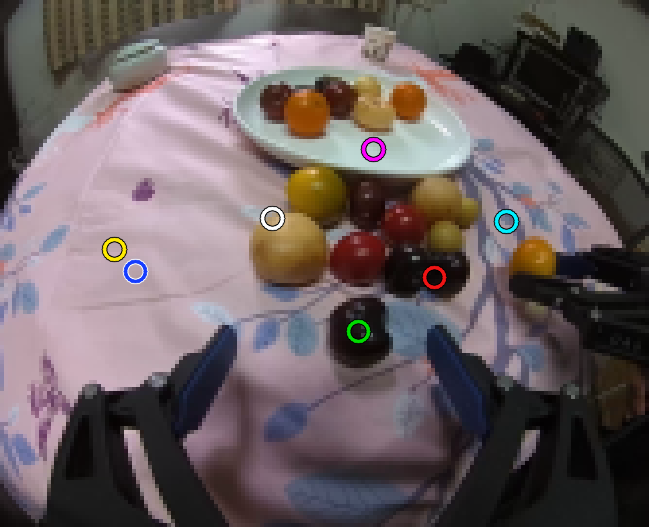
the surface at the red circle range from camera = 0.15 metres
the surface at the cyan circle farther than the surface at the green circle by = 0.09 metres
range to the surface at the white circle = 0.15 metres
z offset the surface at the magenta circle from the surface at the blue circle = 0.09 metres
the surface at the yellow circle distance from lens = 0.16 metres
